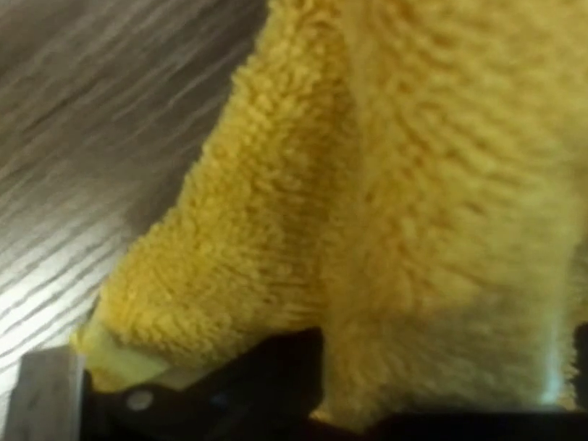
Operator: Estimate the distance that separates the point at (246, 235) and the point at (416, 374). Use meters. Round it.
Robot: 0.04 m
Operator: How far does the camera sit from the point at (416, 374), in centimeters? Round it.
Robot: 9 cm
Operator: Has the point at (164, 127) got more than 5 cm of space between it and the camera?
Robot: Yes
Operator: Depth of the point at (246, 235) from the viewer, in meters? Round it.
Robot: 0.11 m
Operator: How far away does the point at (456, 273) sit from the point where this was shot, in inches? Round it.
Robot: 3 in
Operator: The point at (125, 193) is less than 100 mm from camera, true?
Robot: No
